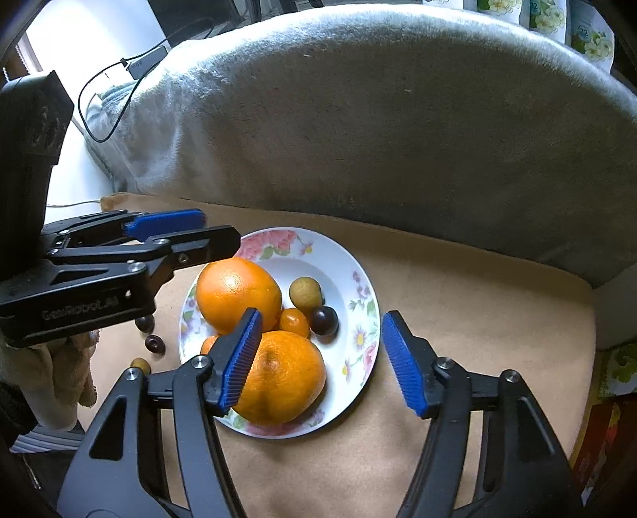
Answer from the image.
Query: Estimate the distance from the camera to point 266,219. Give it in centimeters.
Result: 25.2
Query: Calculate the distance from point 266,219 to point 185,132. Give it in centimeters.
Result: 12.3
Query: Need to know the nearer one: point 504,169 or point 412,337.
Result: point 412,337
